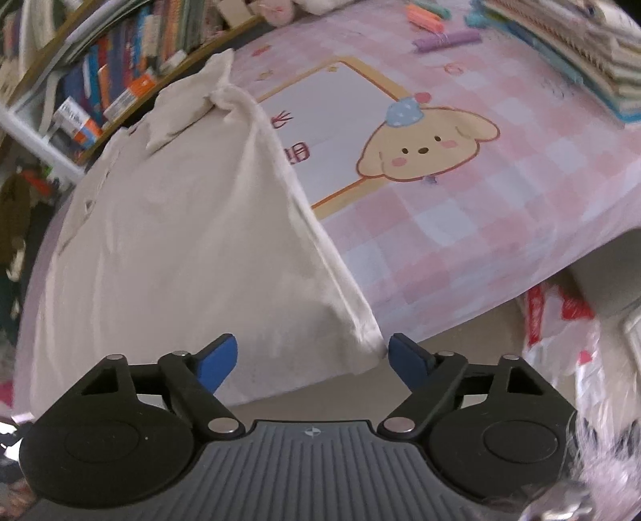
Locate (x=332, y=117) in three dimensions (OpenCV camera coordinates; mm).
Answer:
(19, -126, 230)

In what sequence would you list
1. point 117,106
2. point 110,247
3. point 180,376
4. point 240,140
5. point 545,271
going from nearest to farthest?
point 180,376 → point 545,271 → point 240,140 → point 110,247 → point 117,106

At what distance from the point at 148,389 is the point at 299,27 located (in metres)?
0.555

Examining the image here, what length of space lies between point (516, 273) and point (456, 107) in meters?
0.132

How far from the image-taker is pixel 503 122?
160 millimetres

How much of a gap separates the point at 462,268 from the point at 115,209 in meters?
0.415

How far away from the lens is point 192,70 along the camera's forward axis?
20.50 inches

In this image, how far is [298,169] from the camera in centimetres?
21.5

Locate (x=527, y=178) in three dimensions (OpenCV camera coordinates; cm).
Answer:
(13.1, -5.3, 13.8)

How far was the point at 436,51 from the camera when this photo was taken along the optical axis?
21.8cm

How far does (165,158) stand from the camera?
337mm

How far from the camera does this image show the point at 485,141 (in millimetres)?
160

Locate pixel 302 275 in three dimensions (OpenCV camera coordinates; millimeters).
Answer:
(-4, 4, 163)

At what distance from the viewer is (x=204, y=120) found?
0.332 meters

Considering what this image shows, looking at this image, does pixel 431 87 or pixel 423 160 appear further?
pixel 431 87

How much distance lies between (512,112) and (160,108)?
570 mm

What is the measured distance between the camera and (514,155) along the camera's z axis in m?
0.148

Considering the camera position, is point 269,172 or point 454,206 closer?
point 454,206

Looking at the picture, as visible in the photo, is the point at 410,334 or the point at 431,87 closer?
the point at 410,334

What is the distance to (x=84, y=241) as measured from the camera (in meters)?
0.370

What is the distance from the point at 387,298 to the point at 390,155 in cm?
10.0

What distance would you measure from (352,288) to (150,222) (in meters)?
0.232

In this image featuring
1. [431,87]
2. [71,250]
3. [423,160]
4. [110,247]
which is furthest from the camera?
[71,250]
